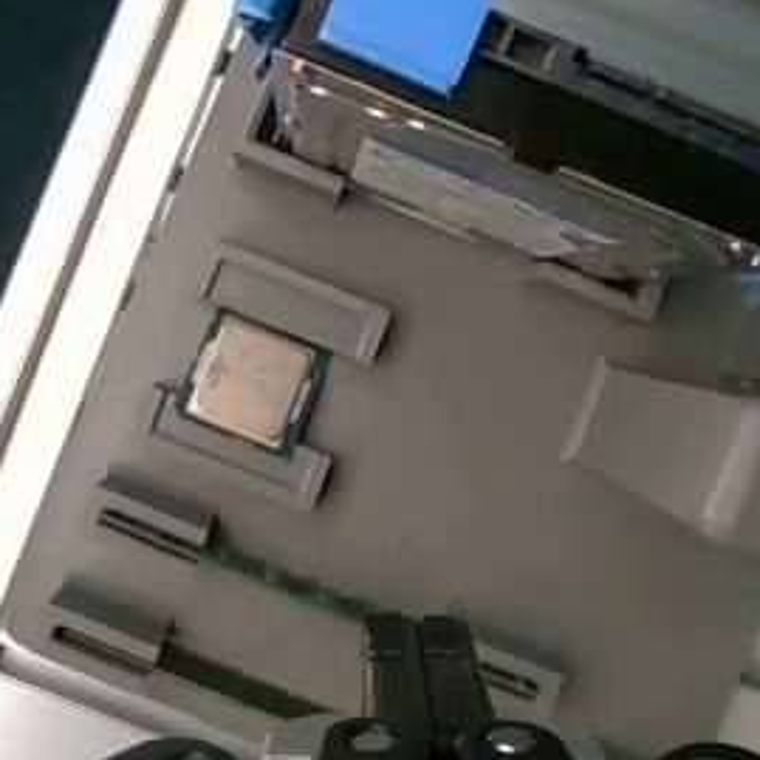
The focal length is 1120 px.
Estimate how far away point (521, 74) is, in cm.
20.0
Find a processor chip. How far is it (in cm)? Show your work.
Pixel: (255, 374)
Edge pixels: (195, 360), (305, 404)
Size in the image = √((305 − 195)² + (404 − 360)²) = 118 px
Real size ≈ 3.6 cm
Depth = focal length × real size ÷ size in the image = 1120 × 3.6 ÷ 118 = 34.2 cm
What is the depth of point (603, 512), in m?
0.345
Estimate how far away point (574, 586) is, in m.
0.343
